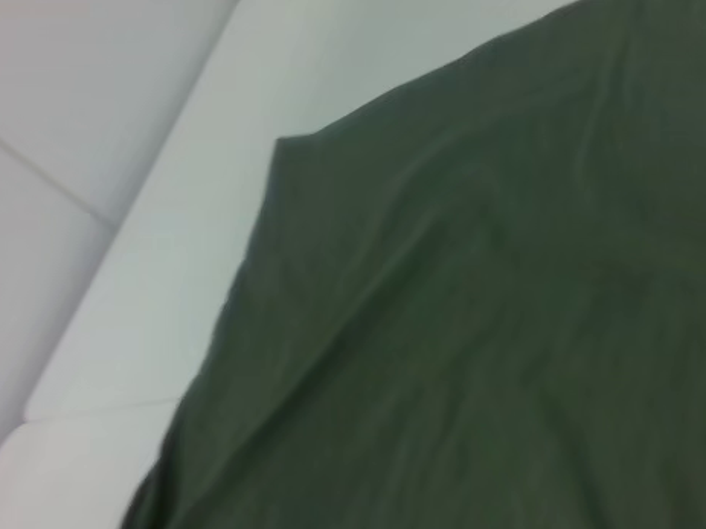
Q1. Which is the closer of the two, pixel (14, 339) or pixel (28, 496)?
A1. pixel (28, 496)

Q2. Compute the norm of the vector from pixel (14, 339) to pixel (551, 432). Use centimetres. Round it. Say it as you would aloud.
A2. sixty-two centimetres

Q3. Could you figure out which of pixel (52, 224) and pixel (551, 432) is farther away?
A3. pixel (52, 224)

